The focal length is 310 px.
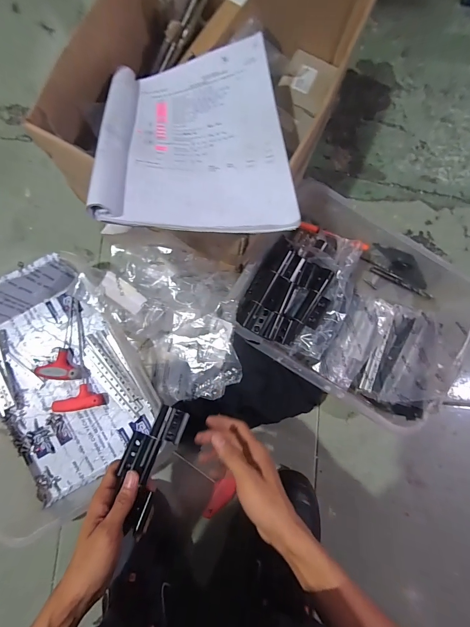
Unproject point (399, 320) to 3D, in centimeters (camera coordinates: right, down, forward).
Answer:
(27.6, 1.2, 51.1)

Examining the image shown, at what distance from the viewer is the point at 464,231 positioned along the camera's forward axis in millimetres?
544

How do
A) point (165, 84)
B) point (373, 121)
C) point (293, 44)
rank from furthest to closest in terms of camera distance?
1. point (373, 121)
2. point (293, 44)
3. point (165, 84)

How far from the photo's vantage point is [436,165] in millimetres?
560

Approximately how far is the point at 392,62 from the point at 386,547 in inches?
33.21

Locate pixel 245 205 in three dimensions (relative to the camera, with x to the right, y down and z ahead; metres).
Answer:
(0.011, -0.120, 0.340)

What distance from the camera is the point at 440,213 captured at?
0.55 m

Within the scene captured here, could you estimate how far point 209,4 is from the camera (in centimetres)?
42.6

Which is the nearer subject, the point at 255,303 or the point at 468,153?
the point at 255,303

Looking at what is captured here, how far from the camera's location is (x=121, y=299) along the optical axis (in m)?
0.46

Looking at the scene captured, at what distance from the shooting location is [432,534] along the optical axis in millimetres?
496

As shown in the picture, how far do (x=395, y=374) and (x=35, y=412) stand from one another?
0.57 meters

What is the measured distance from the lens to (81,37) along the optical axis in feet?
1.20

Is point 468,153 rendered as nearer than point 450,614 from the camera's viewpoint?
No

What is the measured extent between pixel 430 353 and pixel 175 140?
459 millimetres

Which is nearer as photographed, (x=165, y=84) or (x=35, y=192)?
(x=165, y=84)

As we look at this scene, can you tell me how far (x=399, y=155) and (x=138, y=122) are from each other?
1.499 feet

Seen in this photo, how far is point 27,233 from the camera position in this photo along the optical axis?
524 millimetres

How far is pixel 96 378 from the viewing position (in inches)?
19.75

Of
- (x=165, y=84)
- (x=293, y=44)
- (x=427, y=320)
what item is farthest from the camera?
(x=293, y=44)

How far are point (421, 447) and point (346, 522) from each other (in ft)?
0.57

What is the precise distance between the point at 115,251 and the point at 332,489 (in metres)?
0.54

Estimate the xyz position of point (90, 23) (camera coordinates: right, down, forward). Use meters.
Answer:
(-0.174, -0.349, 0.368)
